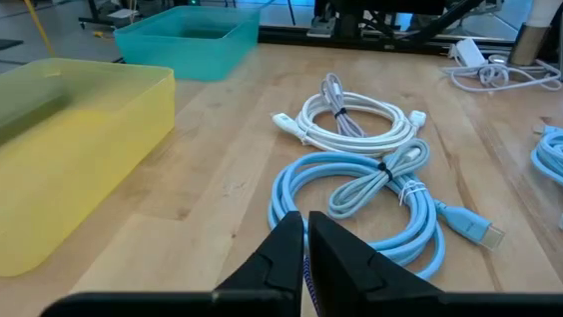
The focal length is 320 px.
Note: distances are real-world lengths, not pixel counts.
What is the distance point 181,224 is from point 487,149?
1.066ft

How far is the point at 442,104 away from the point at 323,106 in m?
0.172

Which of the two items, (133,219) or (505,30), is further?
(505,30)

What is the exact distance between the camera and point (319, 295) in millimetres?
88

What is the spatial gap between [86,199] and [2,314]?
0.298 feet

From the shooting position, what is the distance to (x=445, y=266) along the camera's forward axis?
0.225 m

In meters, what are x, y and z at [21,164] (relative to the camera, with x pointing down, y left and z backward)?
(0.006, 0.259, -0.312)

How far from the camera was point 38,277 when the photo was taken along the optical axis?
8.33 inches

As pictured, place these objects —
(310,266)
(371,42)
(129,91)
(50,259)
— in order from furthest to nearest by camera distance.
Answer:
(371,42) → (129,91) → (50,259) → (310,266)

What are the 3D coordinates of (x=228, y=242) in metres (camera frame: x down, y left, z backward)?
(0.063, 0.040, -0.240)

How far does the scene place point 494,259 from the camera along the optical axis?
0.231m

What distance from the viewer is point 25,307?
0.637 feet

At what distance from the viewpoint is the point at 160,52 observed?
0.498 m

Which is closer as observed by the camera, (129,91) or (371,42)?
(129,91)

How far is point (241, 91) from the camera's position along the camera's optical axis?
47.7 cm

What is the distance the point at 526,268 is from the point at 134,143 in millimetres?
335

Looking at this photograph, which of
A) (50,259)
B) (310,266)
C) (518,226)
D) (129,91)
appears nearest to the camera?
(310,266)

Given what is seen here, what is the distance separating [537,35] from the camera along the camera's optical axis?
0.535 meters

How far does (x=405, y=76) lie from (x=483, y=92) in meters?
0.115

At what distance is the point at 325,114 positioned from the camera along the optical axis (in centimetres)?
41.6

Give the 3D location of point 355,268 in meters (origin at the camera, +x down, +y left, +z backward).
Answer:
(0.023, -0.015, -0.067)

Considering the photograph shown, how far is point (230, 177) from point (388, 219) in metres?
0.145

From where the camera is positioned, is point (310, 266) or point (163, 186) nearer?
point (310, 266)
